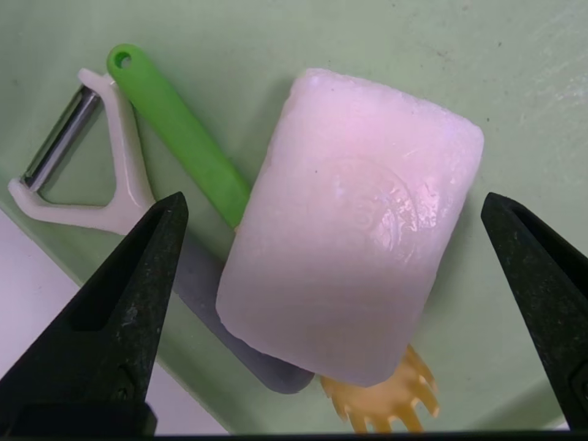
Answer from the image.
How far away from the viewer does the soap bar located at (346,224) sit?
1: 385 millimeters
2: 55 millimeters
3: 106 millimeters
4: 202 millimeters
3
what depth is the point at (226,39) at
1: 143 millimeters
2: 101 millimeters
1
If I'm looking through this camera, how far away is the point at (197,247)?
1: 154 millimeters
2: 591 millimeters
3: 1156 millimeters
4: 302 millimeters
1
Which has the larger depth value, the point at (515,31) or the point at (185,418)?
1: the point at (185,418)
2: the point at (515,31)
1
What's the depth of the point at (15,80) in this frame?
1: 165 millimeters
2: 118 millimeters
1
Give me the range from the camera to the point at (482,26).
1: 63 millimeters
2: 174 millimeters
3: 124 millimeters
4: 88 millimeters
3
